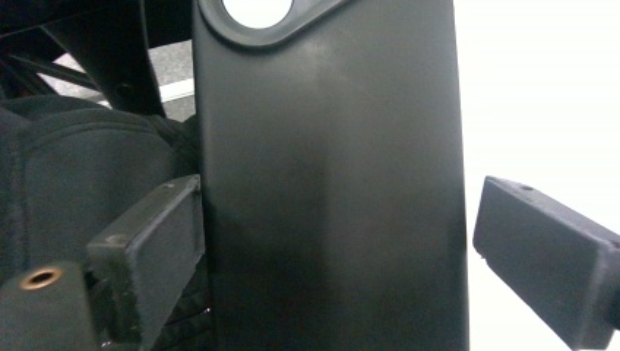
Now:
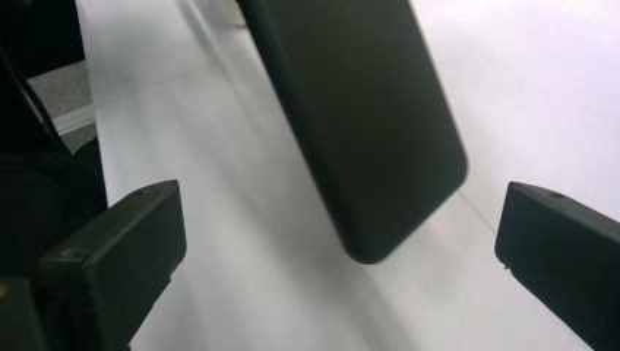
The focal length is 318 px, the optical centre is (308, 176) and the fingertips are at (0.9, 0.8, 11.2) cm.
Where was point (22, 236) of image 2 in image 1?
[141, 188]
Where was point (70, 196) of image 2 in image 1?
[178, 160]
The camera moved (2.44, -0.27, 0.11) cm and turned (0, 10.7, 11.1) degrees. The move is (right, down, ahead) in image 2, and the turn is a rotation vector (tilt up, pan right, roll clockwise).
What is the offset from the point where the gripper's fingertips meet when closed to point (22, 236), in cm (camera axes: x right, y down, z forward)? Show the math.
Same point in image 1: (141, 188)
Lens distortion: small
With the camera's turn undone = (141, 188) rotated by (0, -10.7, -11.1) degrees = (63, 232)
Disparity in x = 63 - 22 = 41 px
Pixels from centre = 63 - 308 = -245 px
Depth = (focal length * move right - pixels from centre * move ahead) / disparity = (318 * 2.44 - (-245) * 0.11) / 41 = (775.92 - (-26.95)) / 41 = 802.87 / 41 = 19.6 cm
Right of the camera: about -17.8 cm
Down from the camera: about 3.7 cm
Offset = (right, down, depth) - fingertips = (-17.8, 3.7, 19.6) - (0.9, 0.8, 11.2) = (-18.7, 2.9, 8.4) cm
Between the fingers? no
